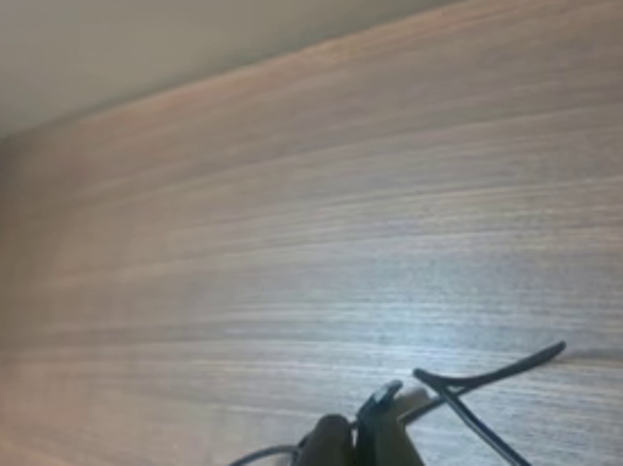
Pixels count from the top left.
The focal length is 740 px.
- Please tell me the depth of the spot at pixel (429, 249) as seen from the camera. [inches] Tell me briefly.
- The spot at pixel (429, 249) sits about 16.8 inches away.
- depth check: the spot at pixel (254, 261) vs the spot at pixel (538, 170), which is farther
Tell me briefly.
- The spot at pixel (254, 261) is deeper.
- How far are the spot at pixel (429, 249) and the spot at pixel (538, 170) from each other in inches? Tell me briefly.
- 3.1 inches
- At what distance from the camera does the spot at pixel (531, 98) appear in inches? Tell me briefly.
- It's roughly 16.2 inches from the lens.
